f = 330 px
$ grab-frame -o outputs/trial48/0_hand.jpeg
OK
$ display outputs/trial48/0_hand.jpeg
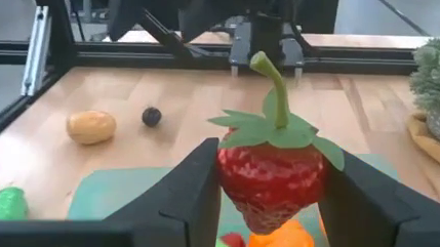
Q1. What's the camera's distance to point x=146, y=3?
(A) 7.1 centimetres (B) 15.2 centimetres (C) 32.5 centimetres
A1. C

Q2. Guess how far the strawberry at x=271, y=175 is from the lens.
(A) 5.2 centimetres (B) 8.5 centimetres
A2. B

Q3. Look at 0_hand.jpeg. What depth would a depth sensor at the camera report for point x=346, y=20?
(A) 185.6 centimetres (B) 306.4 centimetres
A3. B

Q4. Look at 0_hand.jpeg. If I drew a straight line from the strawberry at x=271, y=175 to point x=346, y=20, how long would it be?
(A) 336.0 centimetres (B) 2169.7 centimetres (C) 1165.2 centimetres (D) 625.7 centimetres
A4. A

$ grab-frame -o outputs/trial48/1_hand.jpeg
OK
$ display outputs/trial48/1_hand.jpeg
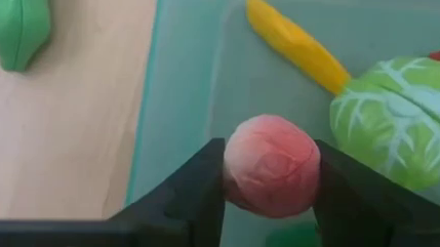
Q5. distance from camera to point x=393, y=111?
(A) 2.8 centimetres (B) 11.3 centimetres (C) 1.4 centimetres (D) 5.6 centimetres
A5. B

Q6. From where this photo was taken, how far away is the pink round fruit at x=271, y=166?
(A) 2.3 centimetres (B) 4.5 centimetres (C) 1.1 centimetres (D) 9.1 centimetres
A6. D

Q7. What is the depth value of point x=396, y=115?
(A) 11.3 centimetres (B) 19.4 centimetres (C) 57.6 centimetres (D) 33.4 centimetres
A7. A

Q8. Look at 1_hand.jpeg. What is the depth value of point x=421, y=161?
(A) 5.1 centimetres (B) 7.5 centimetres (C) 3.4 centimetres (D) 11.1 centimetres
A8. D

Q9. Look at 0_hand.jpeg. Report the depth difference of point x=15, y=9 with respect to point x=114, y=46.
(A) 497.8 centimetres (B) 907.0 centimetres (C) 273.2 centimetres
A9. C

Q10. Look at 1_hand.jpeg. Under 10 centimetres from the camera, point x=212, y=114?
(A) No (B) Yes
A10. A

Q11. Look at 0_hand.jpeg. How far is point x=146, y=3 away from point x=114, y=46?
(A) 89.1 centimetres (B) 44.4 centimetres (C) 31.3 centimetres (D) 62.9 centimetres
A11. C

